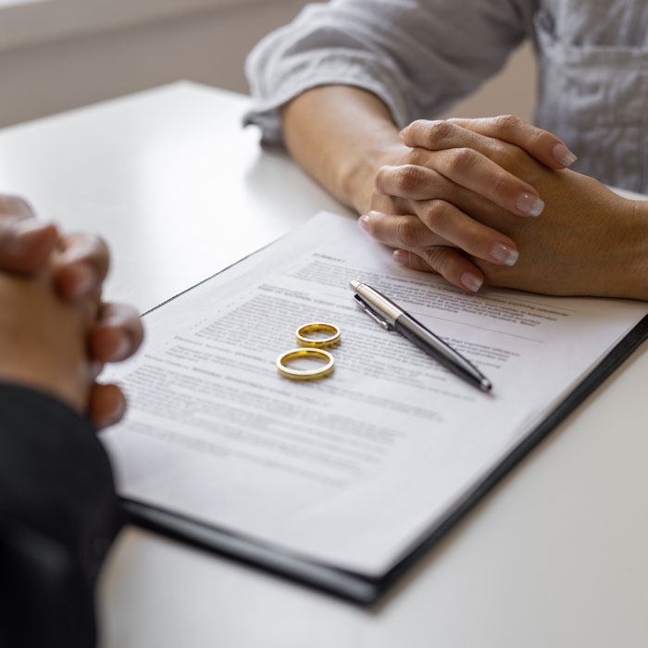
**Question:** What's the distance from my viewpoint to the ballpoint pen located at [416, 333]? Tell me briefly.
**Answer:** Close to 65.4 centimeters.

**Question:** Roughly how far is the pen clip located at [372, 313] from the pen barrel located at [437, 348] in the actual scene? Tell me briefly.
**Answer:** Estimated: 5.6 centimeters.

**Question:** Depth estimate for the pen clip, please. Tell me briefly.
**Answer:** Approximately 68.4 centimeters.

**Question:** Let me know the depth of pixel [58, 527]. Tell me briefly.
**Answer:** Maybe 47.4 centimeters.

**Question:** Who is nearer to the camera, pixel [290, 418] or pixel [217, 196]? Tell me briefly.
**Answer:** Closer: pixel [290, 418]

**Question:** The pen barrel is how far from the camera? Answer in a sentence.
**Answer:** The camera is 64.2 centimeters from the pen barrel.

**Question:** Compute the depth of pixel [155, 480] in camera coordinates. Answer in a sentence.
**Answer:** Pixel [155, 480] sits about 56.0 centimeters away.

